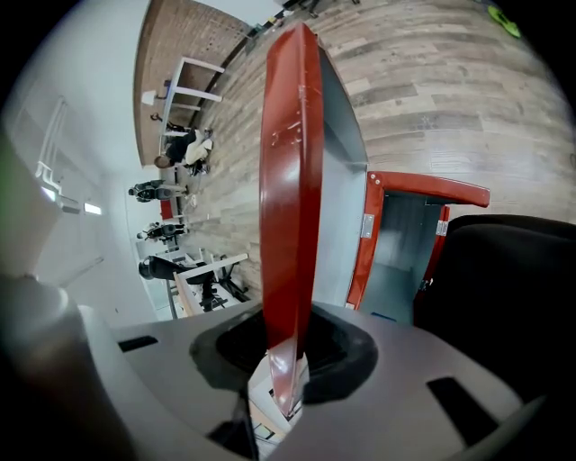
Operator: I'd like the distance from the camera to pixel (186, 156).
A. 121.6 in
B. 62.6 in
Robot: B.
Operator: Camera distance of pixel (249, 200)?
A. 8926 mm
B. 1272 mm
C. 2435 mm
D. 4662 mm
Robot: B.
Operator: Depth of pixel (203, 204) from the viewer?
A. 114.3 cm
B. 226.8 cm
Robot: B.
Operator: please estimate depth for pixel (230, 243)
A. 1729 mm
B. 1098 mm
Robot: A.
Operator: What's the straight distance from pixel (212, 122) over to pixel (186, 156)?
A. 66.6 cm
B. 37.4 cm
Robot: A.
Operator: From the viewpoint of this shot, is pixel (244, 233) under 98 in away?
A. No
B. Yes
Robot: B.
